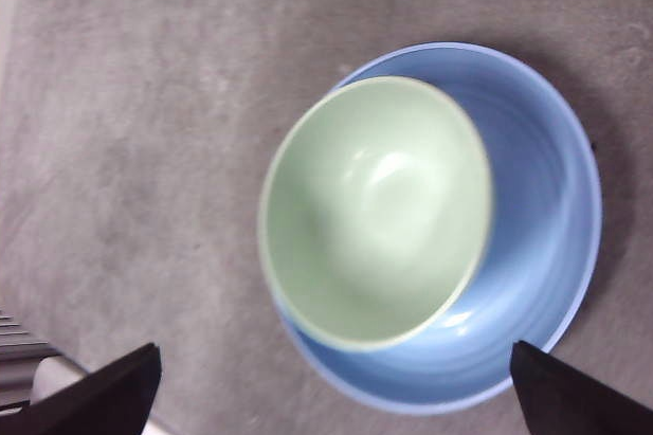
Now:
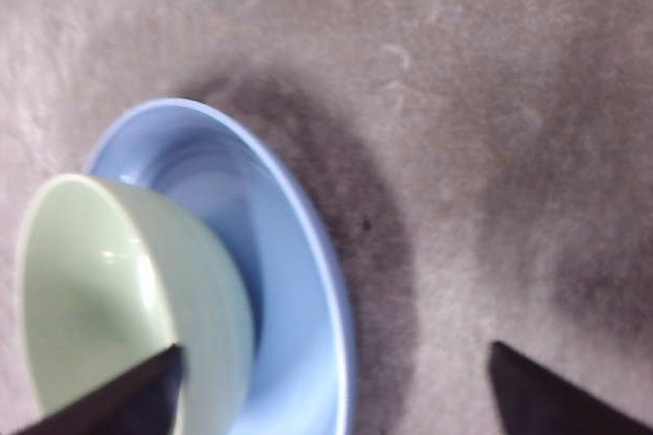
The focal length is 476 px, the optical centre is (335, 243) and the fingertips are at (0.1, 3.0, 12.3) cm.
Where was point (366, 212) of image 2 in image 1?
[594, 136]
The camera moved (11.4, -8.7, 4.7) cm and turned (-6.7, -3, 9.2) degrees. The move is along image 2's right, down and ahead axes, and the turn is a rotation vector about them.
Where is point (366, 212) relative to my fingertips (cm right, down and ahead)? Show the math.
Match in image 1: (594, 136)
Lens distortion: small
With the camera's turn undone = (594, 136) rotated by (6.7, 3, -9.2) degrees = (612, 26)
Disparity in x = 612 - 366 = 246 px
Pixels from centre = 612 - 335 = 277 px
Depth = (focal length * move right - pixels from centre * move ahead) / disparity = (476 * 11.4 - 277 * 4.7) / 246 = (5426.4 - 1301.9) / 246 = 4124.5 / 246 = 16.8 cm
Right of the camera = (x - centre x) * depth / focal length = (366 - 335) * 16.8 / 476 = 1.1 cm
Down from the camera = (y - centre y) * depth / focal length = (212 - 243) * 16.8 / 476 = -1.1 cm
From the fingertips = (right, down, depth) - fingertips = (1.1, -1.1, 16.8) - (0.1, 3.0, 12.3) = (1.0, -4.1, 4.5) cm
Between the fingers? no
